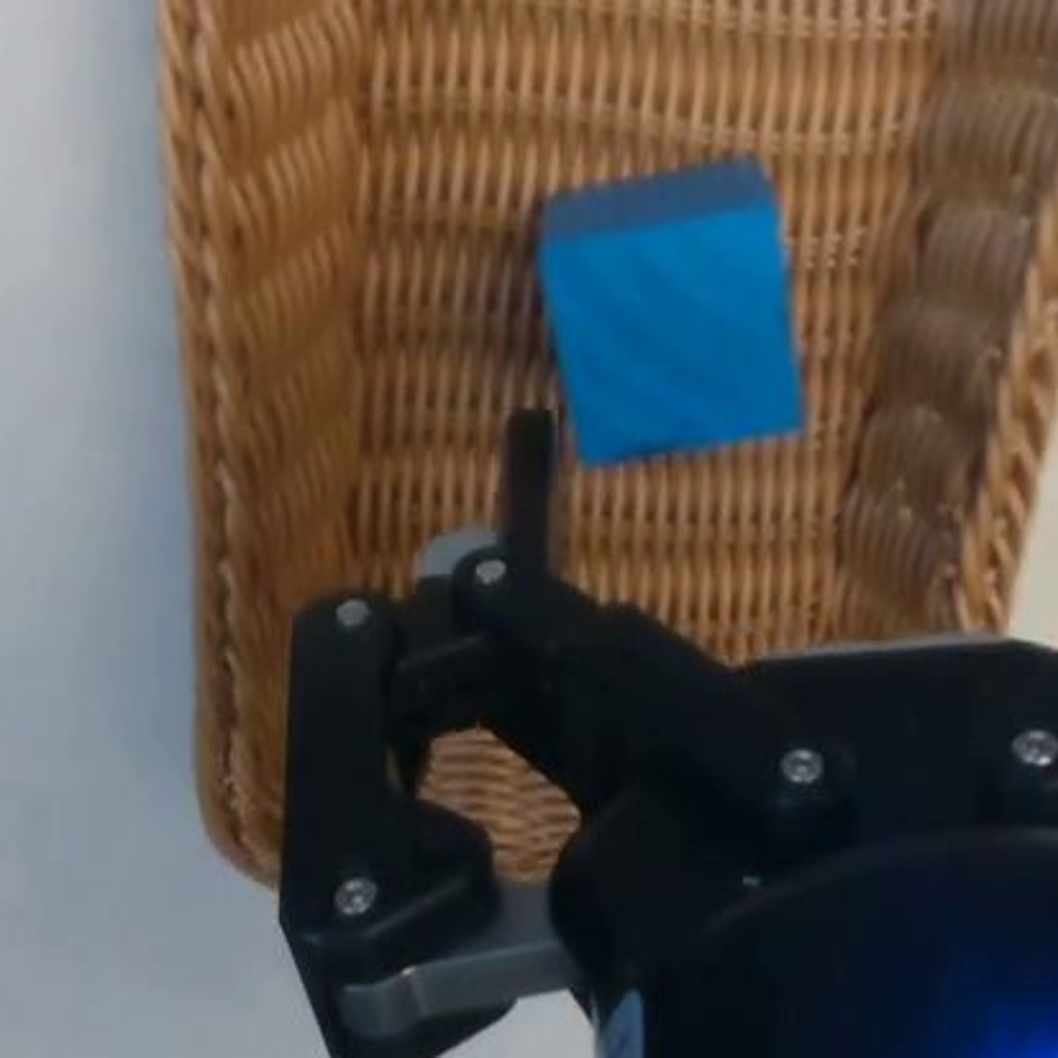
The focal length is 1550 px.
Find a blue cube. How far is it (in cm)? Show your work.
Location: (667, 270)
Endpoints: (648, 179), (696, 446)
Size in pixels = sqrt((696 - 648)^2 + (446 - 179)^2) = 271 px
Actual size ≈ 6.1 cm
Depth = focal length * actual size / size in pixels = 1550 * 6.1 / 271 = 34.9 cm
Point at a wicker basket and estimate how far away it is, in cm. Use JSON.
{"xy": [370, 152], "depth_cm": 35.6}
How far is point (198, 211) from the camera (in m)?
0.311
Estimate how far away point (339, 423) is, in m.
0.379
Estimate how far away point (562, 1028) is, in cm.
50.6
